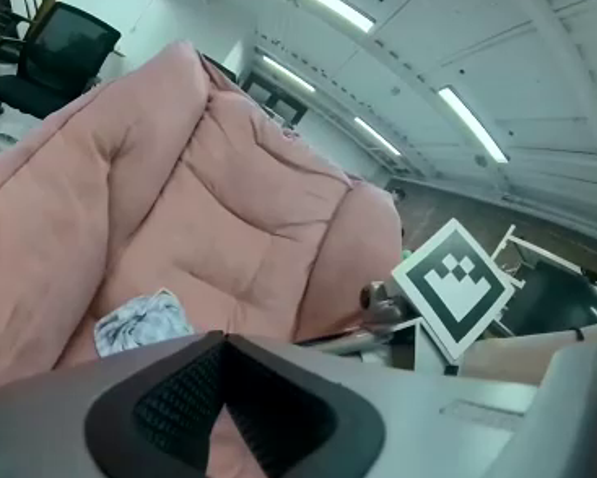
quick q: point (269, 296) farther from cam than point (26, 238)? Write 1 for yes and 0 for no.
1
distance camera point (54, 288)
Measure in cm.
Estimated at 14 centimeters.
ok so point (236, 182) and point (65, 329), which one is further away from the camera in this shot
Point (236, 182) is further away.
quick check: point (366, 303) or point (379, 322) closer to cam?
Point (379, 322) is closer to the camera.
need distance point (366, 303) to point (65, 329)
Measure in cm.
approx 28 centimeters
